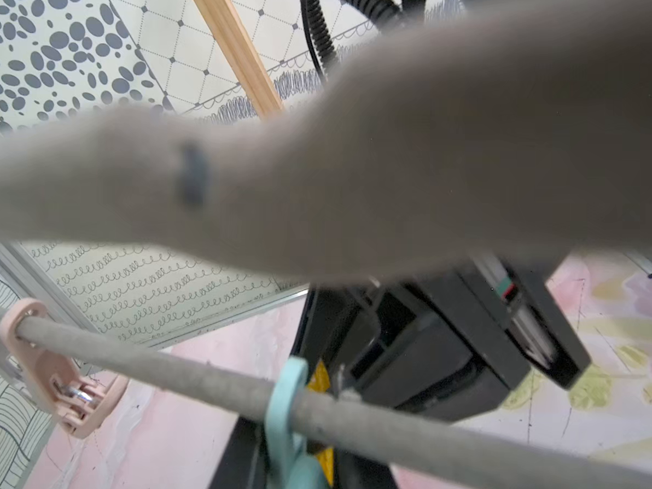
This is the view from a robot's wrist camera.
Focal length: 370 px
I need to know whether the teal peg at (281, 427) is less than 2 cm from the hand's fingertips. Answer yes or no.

no

